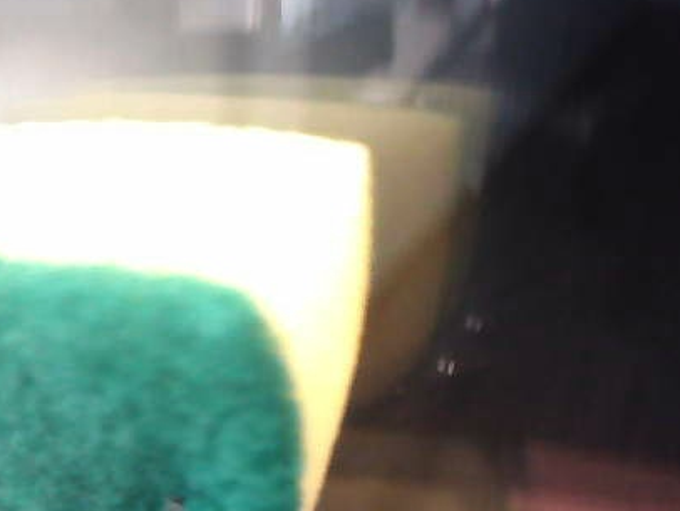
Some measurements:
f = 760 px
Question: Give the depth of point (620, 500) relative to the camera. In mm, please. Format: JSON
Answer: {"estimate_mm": 593}

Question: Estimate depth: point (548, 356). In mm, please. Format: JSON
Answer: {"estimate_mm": 720}

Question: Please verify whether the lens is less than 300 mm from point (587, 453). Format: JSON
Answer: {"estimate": false}

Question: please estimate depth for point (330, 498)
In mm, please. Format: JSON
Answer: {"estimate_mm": 563}

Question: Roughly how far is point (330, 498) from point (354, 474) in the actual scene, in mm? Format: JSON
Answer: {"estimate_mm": 29}

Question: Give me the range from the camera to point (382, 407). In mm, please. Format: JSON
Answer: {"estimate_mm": 645}

